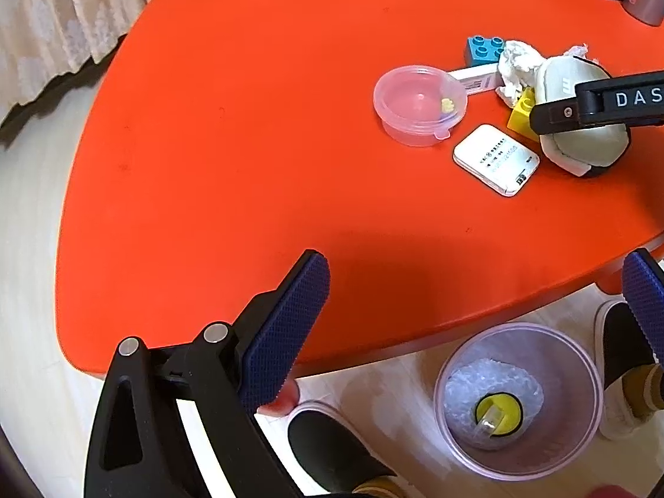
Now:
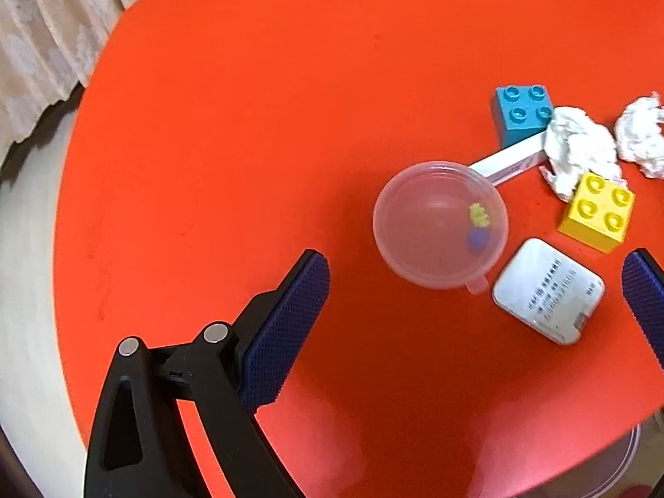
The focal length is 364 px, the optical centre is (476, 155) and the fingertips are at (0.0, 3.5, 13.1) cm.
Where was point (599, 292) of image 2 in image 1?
[535, 163]
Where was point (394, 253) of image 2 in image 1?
[385, 109]
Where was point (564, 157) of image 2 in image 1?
[512, 72]
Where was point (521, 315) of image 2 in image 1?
[474, 168]
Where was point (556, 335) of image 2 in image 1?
[500, 187]
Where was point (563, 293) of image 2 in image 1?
[507, 158]
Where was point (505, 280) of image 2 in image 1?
[463, 145]
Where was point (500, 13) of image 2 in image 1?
[478, 4]
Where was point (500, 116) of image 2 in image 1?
[468, 52]
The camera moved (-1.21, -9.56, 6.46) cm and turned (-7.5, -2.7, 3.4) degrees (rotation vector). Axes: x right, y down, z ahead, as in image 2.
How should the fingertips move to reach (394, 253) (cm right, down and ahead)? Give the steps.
In image 1: (385, 109)
Lens distortion: small
With the camera's turn undone = (385, 109) rotated by (7.5, 2.7, -3.4) degrees = (397, 65)
Shift in y = 65 − 253 = -188 px
Pixels from centre = 65 − 155 = -90 px
Depth = (focal length × move down − pixels from centre × move ahead) ÷ shift = (364 × (-9.56) − (-90) × 6.46) ÷ (-188) = (-3479.84 − (-581.4)) ÷ (-188) = -2898.44 ÷ (-188) = 15.4 cm
Right of the camera ≈ -3.6 cm
Down from the camera ≈ 4.3 cm
From the fingertips = (right, down, depth) − fingertips = (-3.6, 4.3, 15.4) − (0.0, 3.5, 13.1) = (-3.6, 0.8, 2.3) cm
If I closed now, would that point be between the fingertips? no
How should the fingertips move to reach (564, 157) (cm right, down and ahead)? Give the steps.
In image 1: (512, 72)
Lens distortion: small
With the camera's turn undone = (512, 72) rotated by (7.5, 2.7, -3.4) degrees = (525, 17)
Shift in y = 17 − 157 = -140 px
Pixels from centre = 17 − 155 = -138 px
Depth = (focal length × move down − pixels from centre × move ahead) ÷ shift = (364 × (-9.56) − (-138) × 6.46) ÷ (-140) = (-3479.84 − (-891.48)) ÷ (-140) = -2588.36 ÷ (-140) = 18.5 cm
Right of the camera = (x − centre x) × depth ÷ focal length = (564 − 476) × 18.5 ÷ 364 = 4.5 cm
Down from the camera = (y − centre y) × depth ÷ focal length = (157 − 155) × 18.5 ÷ 364 = 0.1 cm
From the fingertips = (right, down, depth) − fingertips = (4.5, 0.1, 18.5) − (0.0, 3.5, 13.1) = (4.5, -3.4, 5.4) cm
If I closed now, would that point be between the fingertips? no
